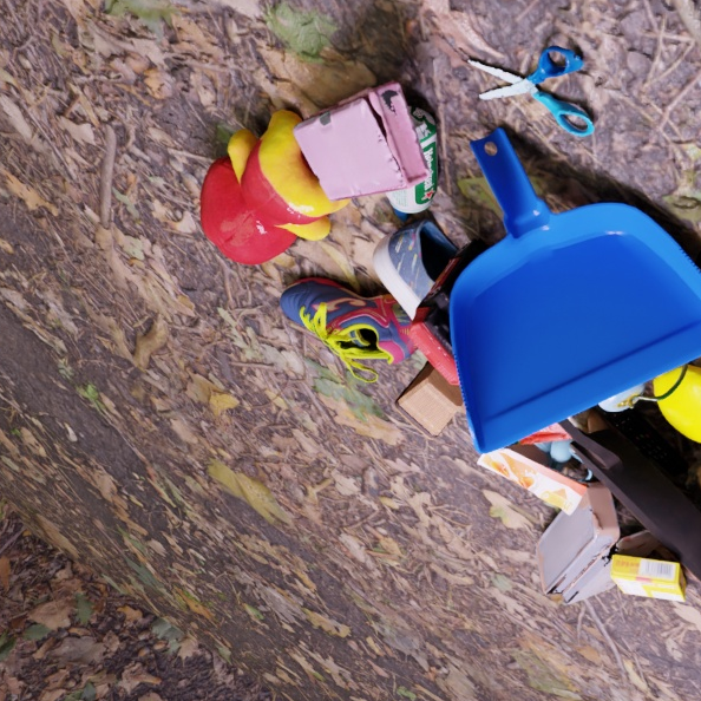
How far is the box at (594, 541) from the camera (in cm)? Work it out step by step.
Edge pixels: (543, 589), (618, 518)
Actual span: about 12.7 cm
Apparent span = sqrt((618 - 543)^2 + (589 - 518)^2) = 103 px
Focal length: about 1080 px
Distance = focal length * actual span / apparent span = 1080 * 12.7 / 103 = 133.2 cm
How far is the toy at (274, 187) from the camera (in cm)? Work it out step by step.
Edge pixels: (203, 232), (311, 170)
Actual span: about 13.7 cm
Apparent span = sqrt((311 - 203)^2 + (232 - 170)^2) = 125 px
Distance = focal length * actual span / apparent span = 1080 * 13.7 / 125 = 118.4 cm
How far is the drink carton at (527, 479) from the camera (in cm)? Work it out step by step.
Edge pixels: (481, 454), (580, 504)
Actual span: about 12.7 cm
Apparent span = sqrt((580 - 481)^2 + (504 - 454)^2) = 111 px
Distance = focal length * actual span / apparent span = 1080 * 12.7 / 111 = 123.6 cm
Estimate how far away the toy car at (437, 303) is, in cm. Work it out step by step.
Edge pixels: (479, 239), (448, 382)
Actual span: about 13.9 cm
Apparent span = sqrt((479 - 448)^2 + (382 - 239)^2) = 146 px
Distance = focal length * actual span / apparent span = 1080 * 13.9 / 146 = 102.8 cm
